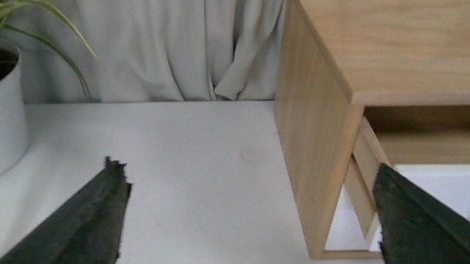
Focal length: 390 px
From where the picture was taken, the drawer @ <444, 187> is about 0.242 meters away.
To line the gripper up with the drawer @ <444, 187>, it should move 0.137 meters to the right and 0.100 meters down.
